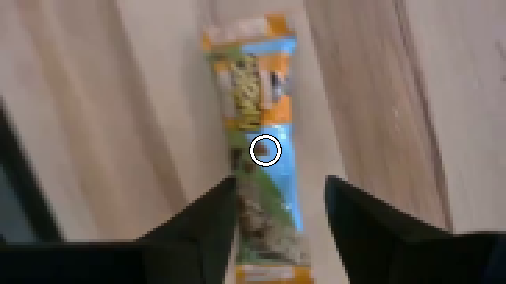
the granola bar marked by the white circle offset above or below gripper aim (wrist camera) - 1.2 cm up
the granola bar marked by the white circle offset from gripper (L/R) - 0.7 cm to the left
